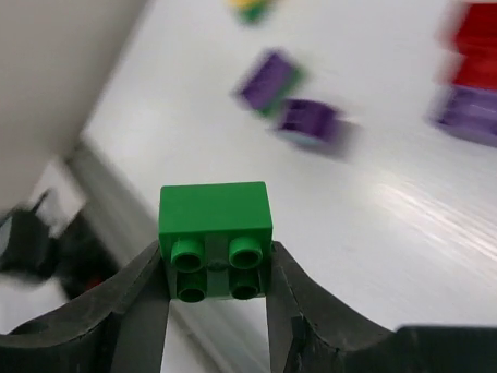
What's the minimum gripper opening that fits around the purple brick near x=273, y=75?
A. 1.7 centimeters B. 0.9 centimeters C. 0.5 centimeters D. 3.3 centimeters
D
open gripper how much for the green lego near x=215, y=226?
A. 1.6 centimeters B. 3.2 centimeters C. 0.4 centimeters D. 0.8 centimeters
B
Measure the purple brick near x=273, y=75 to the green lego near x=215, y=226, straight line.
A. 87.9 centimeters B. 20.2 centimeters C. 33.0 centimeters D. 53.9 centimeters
C
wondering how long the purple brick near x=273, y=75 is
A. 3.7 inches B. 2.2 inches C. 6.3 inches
B
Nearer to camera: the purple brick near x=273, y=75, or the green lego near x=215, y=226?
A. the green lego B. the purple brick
A
